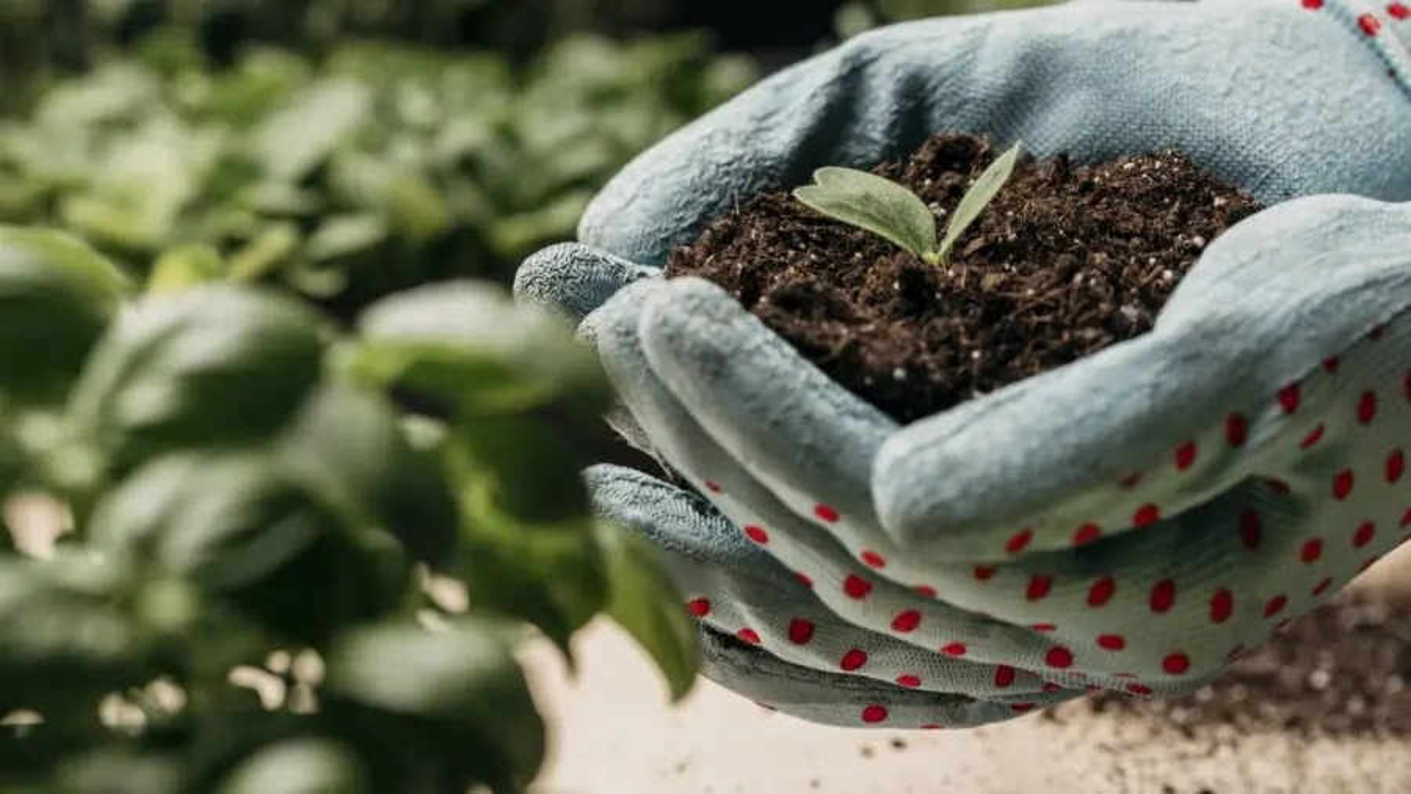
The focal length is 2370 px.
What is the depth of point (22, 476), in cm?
31.4
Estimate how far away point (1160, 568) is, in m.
0.36
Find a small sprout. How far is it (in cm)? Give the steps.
Pixel: (902, 206)
Edge pixels: (794, 196), (988, 204)
Apparent span = sqrt((988 - 794)^2 + (204 - 196)^2) = 194 px
Actual span: about 3.3 cm
Distance = focal length * actual span / apparent span = 2370 * 3.3 / 194 = 40.3 cm
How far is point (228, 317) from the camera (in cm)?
30.0
